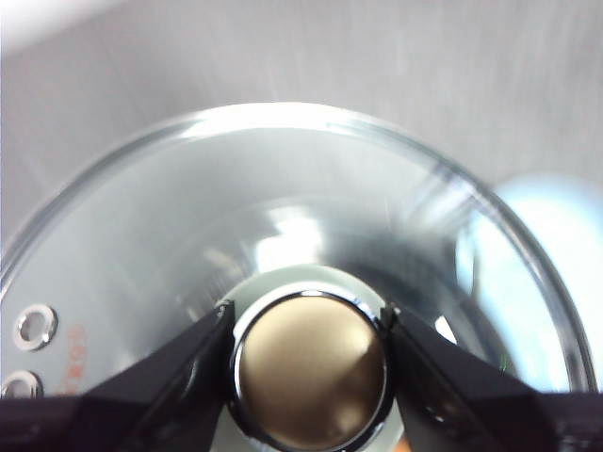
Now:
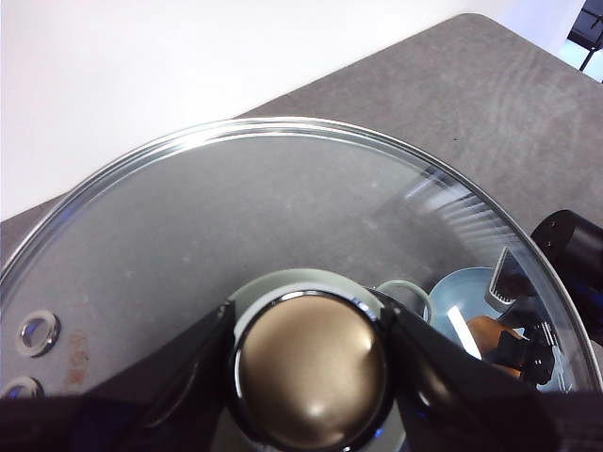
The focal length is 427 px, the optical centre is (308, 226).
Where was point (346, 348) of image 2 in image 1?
moved
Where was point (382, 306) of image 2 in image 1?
on the gripper
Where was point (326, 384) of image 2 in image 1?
moved
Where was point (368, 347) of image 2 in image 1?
moved
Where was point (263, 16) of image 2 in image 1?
out of view
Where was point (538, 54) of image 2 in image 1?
out of view
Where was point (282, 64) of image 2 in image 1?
out of view
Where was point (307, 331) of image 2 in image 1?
moved
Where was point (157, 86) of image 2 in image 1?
out of view
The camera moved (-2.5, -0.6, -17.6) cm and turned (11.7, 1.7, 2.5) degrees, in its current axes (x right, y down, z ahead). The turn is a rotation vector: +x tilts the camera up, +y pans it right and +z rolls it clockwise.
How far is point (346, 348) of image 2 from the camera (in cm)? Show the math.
In image 1: it moved, so can't triangulate
Depth by eye ≈ 10.7 cm
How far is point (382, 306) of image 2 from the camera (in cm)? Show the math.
In image 1: it moves with the camera, so can't triangulate
Depth by eye ≈ 12.3 cm
